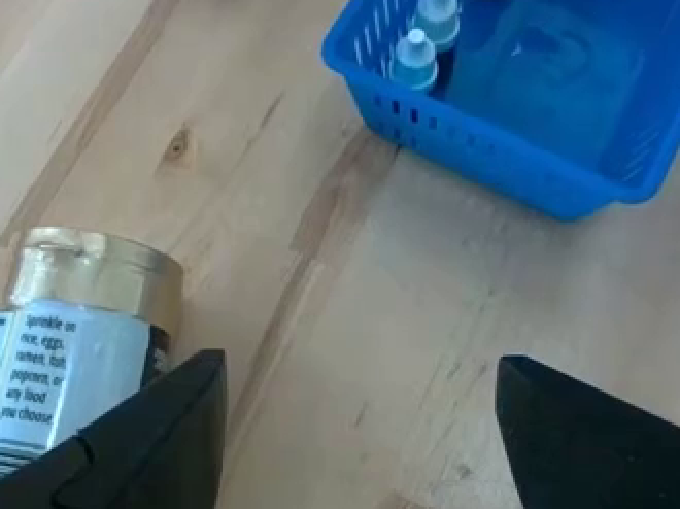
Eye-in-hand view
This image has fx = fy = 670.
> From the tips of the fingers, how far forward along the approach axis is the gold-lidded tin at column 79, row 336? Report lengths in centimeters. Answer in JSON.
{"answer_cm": 7.7}
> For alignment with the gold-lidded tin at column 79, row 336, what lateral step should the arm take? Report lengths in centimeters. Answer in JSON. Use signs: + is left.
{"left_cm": 7.5}
